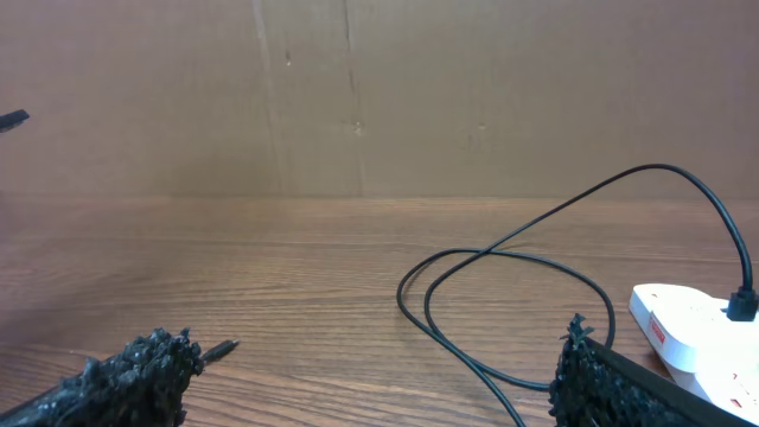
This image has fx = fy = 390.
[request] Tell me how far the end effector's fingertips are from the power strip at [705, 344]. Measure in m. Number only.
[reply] 0.277
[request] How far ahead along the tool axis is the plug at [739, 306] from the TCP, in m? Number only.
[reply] 0.137
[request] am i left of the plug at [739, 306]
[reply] yes
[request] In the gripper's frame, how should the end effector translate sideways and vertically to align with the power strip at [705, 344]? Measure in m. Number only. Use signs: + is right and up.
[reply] (0.219, -0.115)
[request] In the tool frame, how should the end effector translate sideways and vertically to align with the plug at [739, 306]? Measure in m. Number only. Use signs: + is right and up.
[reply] (0.243, -0.093)
